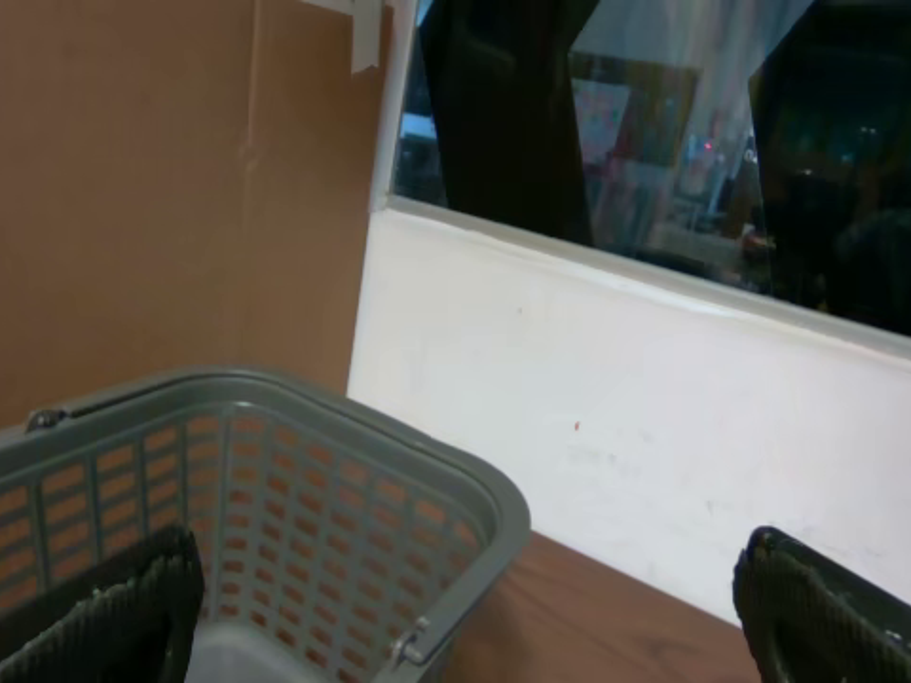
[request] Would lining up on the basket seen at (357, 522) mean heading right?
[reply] nope
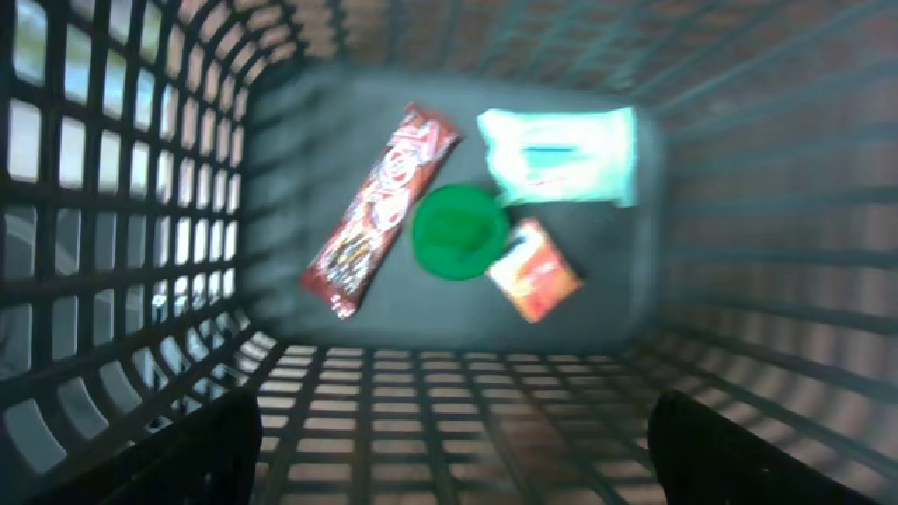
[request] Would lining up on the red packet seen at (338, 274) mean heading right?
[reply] nope
